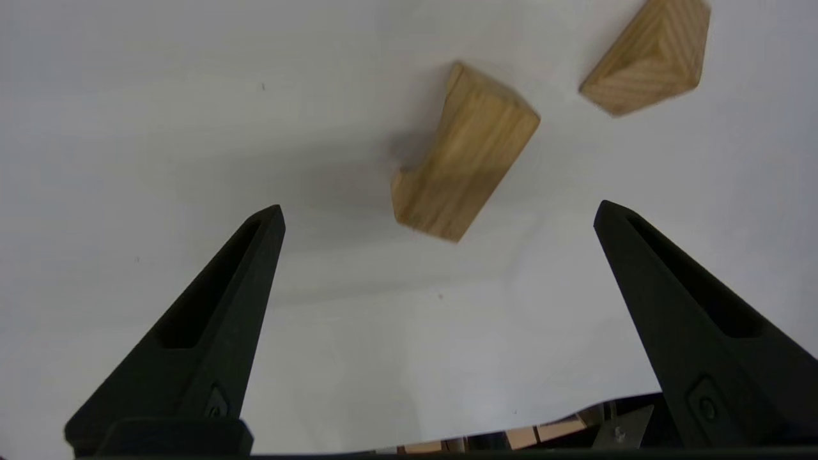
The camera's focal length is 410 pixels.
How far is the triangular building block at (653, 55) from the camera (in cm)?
14.9
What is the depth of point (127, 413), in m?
0.062
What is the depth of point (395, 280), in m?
0.220
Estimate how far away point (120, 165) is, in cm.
16.5
